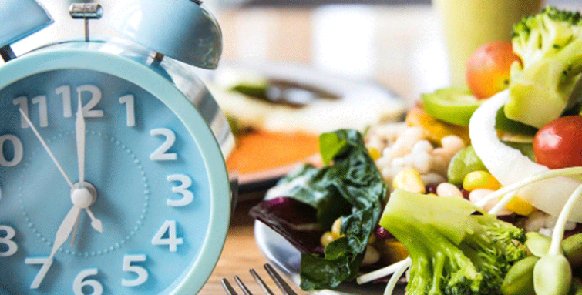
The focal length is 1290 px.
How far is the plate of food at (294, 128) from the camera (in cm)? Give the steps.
Edge pixels: (230, 155), (404, 111)
Physical span ≈ 12.6 cm
Apparent span = sqrt((404 - 230)^2 + (155 - 111)^2) = 179 px
Depth = focal length * physical span / apparent span = 1290 * 12.6 / 179 = 90.8 cm
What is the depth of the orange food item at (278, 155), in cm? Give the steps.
Edge pixels: (227, 159), (318, 140)
Physical span ≈ 5.8 cm
Apparent span = sqrt((318 - 227)^2 + (159 - 140)^2) = 93 px
Depth = focal length * physical span / apparent span = 1290 * 5.8 / 93 = 80.5 cm
